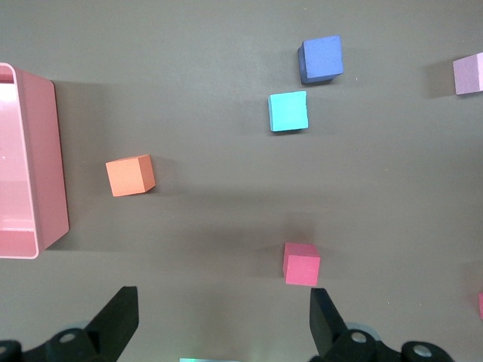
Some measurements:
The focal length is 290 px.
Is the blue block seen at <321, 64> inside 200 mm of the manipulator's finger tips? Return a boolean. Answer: False
